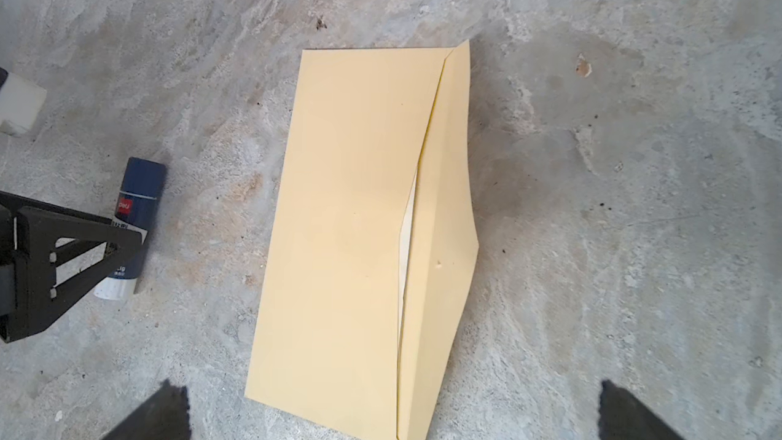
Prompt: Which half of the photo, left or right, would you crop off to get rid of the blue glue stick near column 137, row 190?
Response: Left.

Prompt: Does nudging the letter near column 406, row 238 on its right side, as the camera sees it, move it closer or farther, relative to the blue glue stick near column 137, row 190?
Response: Closer.

